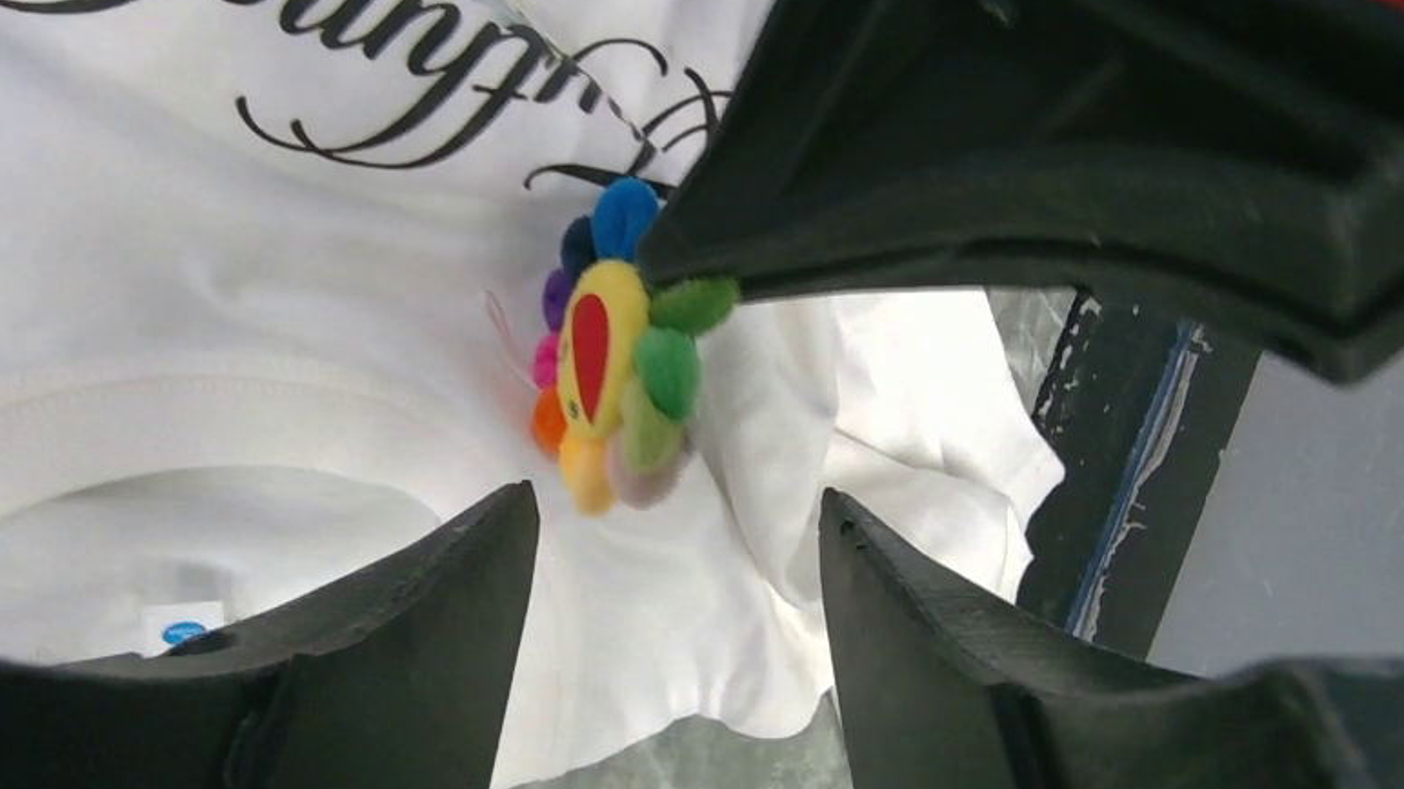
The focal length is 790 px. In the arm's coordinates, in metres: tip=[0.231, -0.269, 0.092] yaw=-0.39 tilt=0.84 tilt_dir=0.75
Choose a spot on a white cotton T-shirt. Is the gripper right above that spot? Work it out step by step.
White cotton T-shirt: pixel (275, 162)
Spot straight below the gripper: (662, 497)
Gap right in the image ~ -0.068 m
Gap up in the image ~ 0.068 m
Image right, in the arm's axes = (cos(yaw), sin(yaw)) = (cos(-0.39), sin(-0.39)) = (0.925, -0.380)
Image up, in the arm's axes = (-sin(yaw), cos(yaw)) = (0.380, 0.925)
Move = gap right * image right + gap up * image up = -0.068 * (0.925, -0.380) + 0.068 * (0.380, 0.925) = (-0.037, 0.089) m
New position = tip + move = (0.231, -0.269) + (-0.037, 0.089) = (0.194, -0.180) m
Length of the move = sqrt((-0.037)**2 + 0.089**2) = 0.096 m
Lined up (within 0.02 m)? 0.096 >= 0.02, so no
